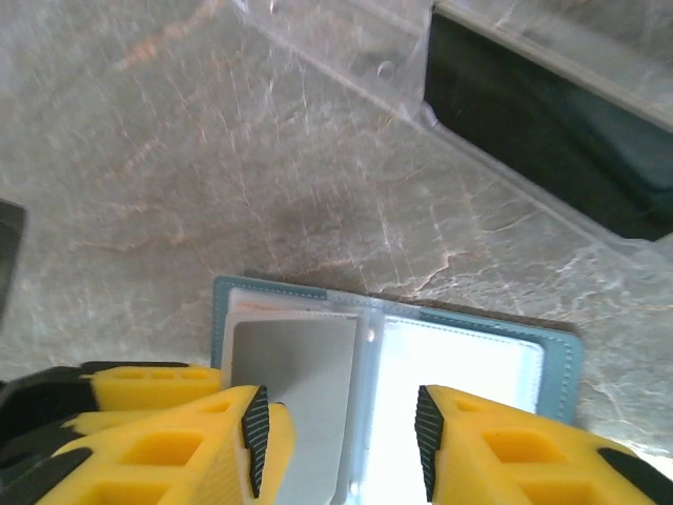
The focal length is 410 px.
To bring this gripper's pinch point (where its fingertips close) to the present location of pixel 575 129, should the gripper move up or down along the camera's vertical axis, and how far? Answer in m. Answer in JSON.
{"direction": "up", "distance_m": 0.065}

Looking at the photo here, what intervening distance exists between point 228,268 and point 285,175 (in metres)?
0.06

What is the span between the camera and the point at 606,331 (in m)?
0.14

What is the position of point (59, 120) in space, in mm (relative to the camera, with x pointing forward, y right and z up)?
(253, -175, 80)

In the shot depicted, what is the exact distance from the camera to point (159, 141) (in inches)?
8.65

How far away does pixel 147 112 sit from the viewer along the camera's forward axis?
0.726ft

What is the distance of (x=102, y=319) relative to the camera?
254mm

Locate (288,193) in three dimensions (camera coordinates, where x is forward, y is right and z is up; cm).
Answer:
(18.9, -2.4, 2.6)

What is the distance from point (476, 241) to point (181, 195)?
0.15m

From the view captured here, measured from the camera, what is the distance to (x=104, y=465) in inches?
2.34

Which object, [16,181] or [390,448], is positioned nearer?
[390,448]

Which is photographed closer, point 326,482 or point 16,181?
point 326,482

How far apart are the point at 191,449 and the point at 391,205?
0.397ft

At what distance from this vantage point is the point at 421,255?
0.17m

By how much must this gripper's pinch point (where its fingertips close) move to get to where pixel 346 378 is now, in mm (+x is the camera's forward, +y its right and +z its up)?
(80, 2, -19)

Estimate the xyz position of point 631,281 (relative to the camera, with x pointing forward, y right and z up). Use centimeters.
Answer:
(13.7, 9.8, -1.1)

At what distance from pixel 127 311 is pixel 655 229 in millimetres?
255

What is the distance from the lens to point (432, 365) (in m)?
0.16

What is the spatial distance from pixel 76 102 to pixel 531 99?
10.06 inches

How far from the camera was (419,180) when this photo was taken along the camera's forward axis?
164mm

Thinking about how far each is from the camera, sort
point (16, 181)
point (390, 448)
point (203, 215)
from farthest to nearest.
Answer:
point (16, 181), point (203, 215), point (390, 448)

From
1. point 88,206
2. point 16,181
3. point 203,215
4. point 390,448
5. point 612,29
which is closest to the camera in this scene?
point 612,29

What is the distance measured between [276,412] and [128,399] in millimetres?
55

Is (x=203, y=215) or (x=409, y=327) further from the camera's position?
(x=203, y=215)

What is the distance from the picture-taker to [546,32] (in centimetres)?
13.9

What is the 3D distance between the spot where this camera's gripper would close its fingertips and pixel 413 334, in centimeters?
7.4

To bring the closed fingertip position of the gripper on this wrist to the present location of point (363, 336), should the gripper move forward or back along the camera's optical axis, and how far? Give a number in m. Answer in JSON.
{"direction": "forward", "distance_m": 0.078}
